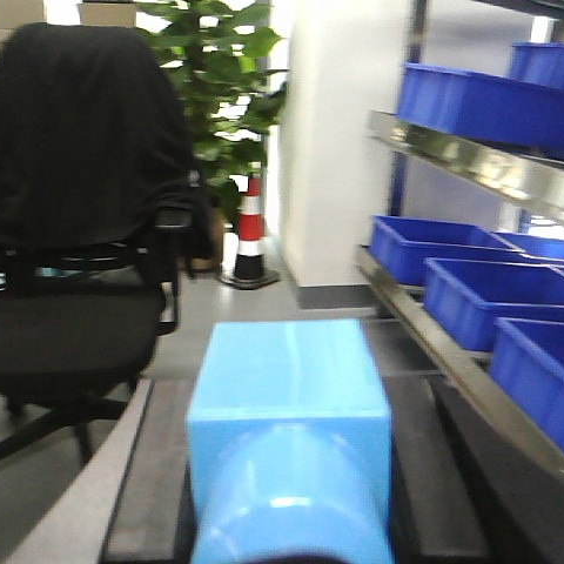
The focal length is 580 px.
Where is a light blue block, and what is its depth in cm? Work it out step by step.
Position in the image: (289, 389)
Edge pixels: (188, 445), (392, 440)
Size in pixels = sqrt((392 - 188)**2 + (445 - 440)**2) = 204 px
True size ~ 3.0 cm
Distance = focal length * true size / size in pixels = 580 * 3.0 / 204 = 8.5 cm
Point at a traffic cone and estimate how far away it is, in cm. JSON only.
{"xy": [249, 229], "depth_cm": 267.4}
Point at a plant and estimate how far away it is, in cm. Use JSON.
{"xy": [217, 71], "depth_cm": 241.4}
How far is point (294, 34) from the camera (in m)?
2.447
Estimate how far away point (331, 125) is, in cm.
222.2
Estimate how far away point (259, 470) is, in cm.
7.9
